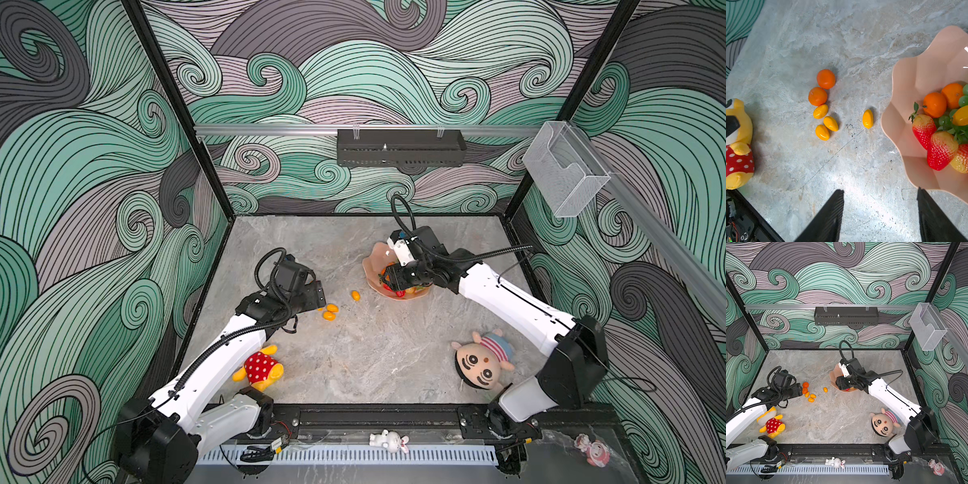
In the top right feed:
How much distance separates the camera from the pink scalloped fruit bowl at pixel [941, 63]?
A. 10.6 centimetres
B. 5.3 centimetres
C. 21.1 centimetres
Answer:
C
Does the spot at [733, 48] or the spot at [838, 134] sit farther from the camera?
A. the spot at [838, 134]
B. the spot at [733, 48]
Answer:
B
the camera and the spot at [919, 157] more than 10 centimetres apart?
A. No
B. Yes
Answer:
B
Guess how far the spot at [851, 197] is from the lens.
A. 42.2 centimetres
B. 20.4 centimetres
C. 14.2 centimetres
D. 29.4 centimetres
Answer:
D
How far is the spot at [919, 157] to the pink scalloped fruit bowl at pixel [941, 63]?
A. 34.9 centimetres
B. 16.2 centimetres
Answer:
B
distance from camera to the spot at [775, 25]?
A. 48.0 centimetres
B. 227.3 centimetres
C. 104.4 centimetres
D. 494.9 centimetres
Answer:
A
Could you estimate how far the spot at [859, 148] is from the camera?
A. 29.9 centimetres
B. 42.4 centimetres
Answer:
A
